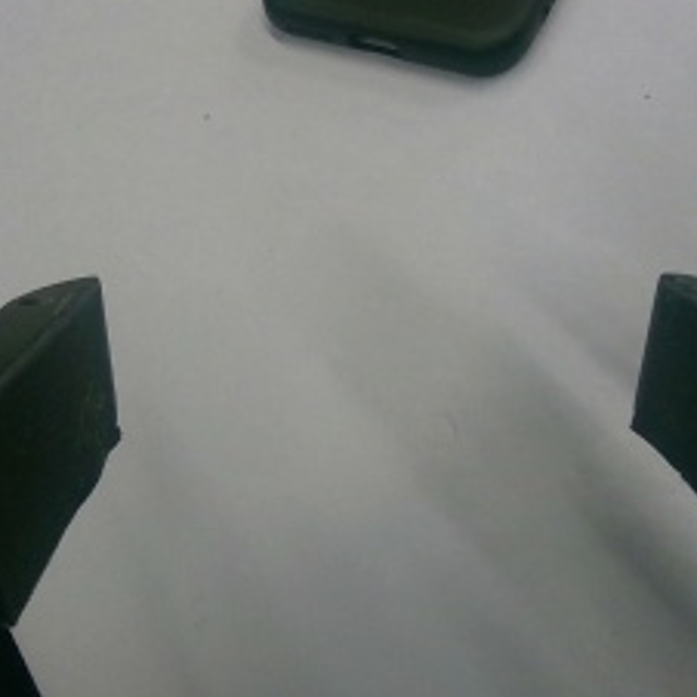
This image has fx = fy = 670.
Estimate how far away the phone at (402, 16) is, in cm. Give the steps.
True size ≈ 7.3 cm
Endpoints: (269, 16), (544, 16)
Size in the image = 544 − 269 = 275 px
Distance from the camera = focal length × true size / size in the image = 670 × 7.3 / 275 = 17.8 cm
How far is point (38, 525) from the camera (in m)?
0.077
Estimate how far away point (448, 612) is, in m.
0.124
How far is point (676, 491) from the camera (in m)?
0.121
